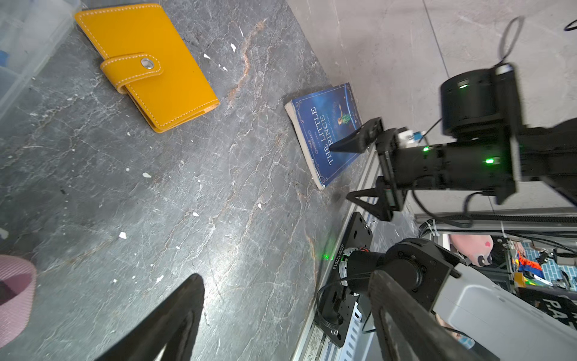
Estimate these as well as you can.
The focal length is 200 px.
- If a card slides sideways across the lens and the yellow snap wallet at [146, 62] is still visible after the blue book at [325, 131] is hidden, which side did the card come from, left or right?
A: right
B: left
- A
- Should the gripper head right in the camera's view if it wants to get sideways closer to the yellow snap wallet at [146, 62]?
A: yes
B: no
- B
- Treated as a south-up map, would the blue book at [325, 131] lie to the north of the yellow snap wallet at [146, 62]?
A: yes
B: no
- A
- Using a camera frame where z increases straight out from the lens, is the z value of the yellow snap wallet at [146, 62] larger than that of the blue book at [325, 131]?
A: yes
B: no
- B
